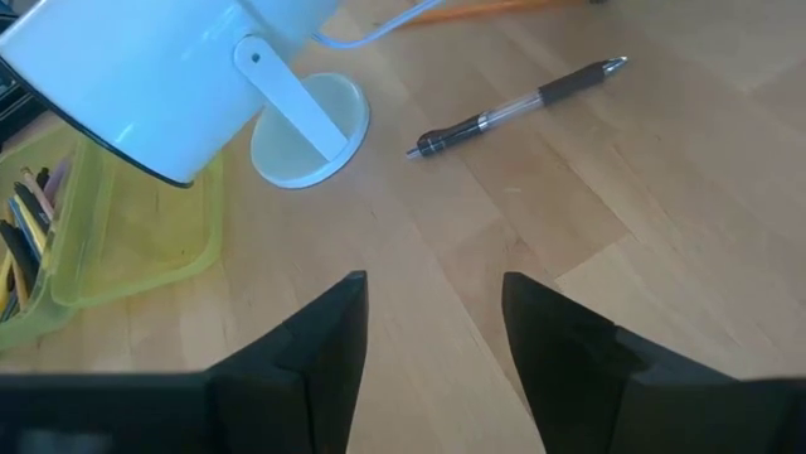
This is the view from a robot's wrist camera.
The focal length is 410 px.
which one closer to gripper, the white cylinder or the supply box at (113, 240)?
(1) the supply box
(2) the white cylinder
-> 2
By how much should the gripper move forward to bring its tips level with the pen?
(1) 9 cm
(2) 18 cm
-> 2
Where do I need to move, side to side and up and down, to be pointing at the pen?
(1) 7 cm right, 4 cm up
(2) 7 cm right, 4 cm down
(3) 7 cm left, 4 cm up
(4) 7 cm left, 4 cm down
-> 1
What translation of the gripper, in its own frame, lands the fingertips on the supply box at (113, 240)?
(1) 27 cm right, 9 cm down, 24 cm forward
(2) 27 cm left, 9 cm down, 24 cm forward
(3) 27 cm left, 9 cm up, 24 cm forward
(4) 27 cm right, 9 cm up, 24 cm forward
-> 2
